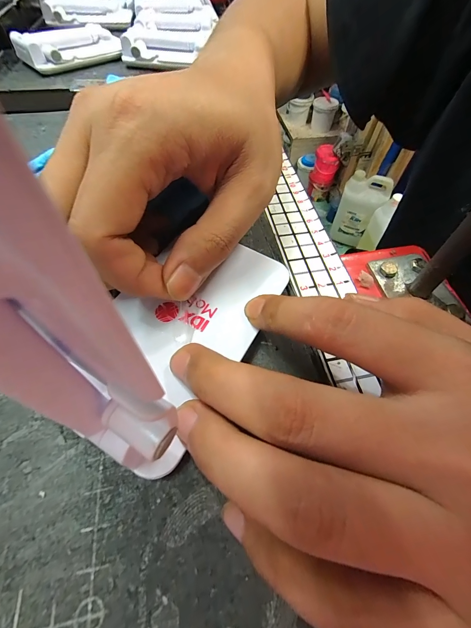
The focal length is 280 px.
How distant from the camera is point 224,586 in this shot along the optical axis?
0.091 metres

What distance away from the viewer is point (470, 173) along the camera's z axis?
7.56 inches

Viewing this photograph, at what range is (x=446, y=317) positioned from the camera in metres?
0.117

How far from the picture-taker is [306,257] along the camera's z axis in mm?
158

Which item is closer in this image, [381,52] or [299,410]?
[299,410]

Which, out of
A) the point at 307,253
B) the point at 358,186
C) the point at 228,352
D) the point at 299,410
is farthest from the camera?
the point at 358,186

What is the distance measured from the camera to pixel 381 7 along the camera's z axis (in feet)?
0.605

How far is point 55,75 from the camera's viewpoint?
272 millimetres

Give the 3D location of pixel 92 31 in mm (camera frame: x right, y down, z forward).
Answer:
(-155, -311, 285)

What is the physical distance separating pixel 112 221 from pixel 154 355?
0.056 m

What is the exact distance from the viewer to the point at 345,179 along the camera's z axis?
1.246m

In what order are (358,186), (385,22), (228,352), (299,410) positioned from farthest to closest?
(358,186) > (385,22) > (228,352) > (299,410)

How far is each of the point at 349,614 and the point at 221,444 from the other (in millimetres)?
47

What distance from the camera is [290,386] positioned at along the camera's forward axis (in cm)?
8.2

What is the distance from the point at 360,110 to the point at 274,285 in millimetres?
225

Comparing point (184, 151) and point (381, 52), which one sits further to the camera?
point (381, 52)

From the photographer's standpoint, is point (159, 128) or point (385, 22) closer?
point (159, 128)

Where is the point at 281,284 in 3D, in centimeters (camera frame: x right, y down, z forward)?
(2.4, -1.6, 13.9)

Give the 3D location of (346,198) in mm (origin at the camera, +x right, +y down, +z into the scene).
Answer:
(453, -475, 1081)

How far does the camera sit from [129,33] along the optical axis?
0.277 meters

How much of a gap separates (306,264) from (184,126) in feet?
0.307

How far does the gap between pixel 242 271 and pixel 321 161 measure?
1.350 meters
